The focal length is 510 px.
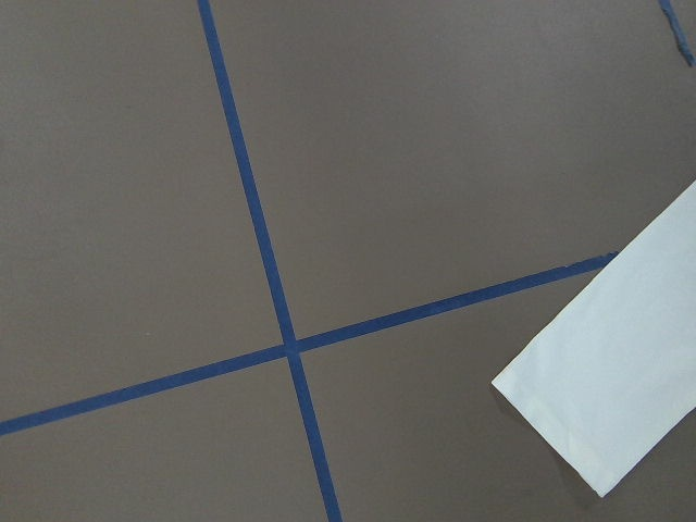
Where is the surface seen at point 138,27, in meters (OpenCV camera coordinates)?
(-0.181, -0.204, 0.435)

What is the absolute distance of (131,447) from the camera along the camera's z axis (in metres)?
0.385

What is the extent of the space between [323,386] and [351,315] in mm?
59

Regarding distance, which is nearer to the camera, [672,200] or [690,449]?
[690,449]

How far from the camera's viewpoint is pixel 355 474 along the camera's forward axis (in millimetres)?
386

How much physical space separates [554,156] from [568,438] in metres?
0.230

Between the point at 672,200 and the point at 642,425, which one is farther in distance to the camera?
the point at 672,200

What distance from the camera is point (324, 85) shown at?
43.2 cm

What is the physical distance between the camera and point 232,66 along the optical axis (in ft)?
1.418

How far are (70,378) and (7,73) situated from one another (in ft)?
0.867

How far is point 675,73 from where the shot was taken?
17.41 inches

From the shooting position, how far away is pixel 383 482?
386 millimetres

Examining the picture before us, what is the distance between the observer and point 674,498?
15.29 inches

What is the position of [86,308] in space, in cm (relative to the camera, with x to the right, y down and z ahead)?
(-20.7, 3.5, 39.9)

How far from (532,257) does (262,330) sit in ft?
0.742

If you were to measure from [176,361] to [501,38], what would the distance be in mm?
387

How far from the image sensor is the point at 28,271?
403mm

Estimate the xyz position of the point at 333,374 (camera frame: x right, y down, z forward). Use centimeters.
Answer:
(-1.2, 8.7, 39.6)

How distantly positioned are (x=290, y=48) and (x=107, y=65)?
15.7cm

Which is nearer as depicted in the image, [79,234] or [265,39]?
[79,234]

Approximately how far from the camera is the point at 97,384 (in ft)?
1.283
